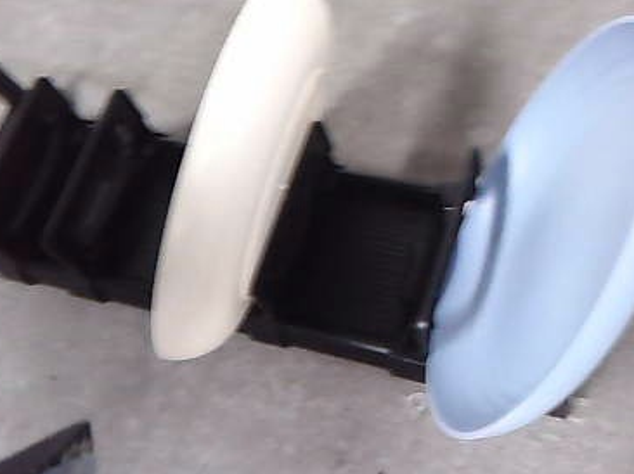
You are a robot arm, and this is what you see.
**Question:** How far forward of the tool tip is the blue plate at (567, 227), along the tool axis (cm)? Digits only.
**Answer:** 23.8

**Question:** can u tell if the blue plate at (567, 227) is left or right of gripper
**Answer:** right

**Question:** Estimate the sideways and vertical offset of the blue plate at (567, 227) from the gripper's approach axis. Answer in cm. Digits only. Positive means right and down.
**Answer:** (9.1, 3.1)

